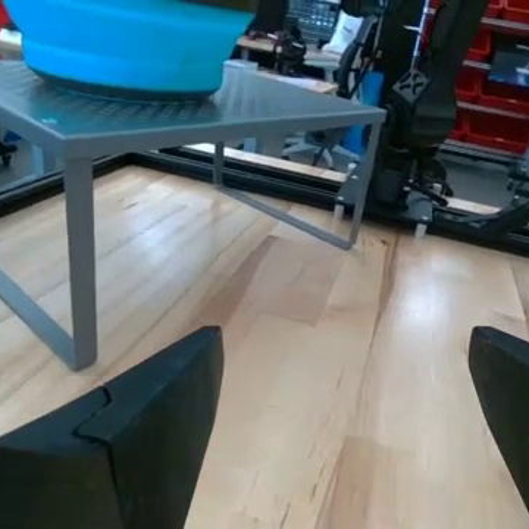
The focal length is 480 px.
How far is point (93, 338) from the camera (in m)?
0.30
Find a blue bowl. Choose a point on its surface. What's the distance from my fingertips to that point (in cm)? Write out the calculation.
Where the fingertips would meet: pixel (350, 352), depth ≈ 11.0 cm
Blue bowl: pixel (124, 49), depth ≈ 29.2 cm
Forward = object depth - fingertip depth = 29.2 - 11.0 = 18.2 cm
Right of the fingertips ≈ -12.3 cm
Down from the fingertips ≈ -15.5 cm
Distance = √(forward² + right² + down²) = √(18.2² + (-12.3)² + (-15.5)²) = 26.9 cm
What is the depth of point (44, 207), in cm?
51.8
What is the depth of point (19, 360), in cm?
30.9
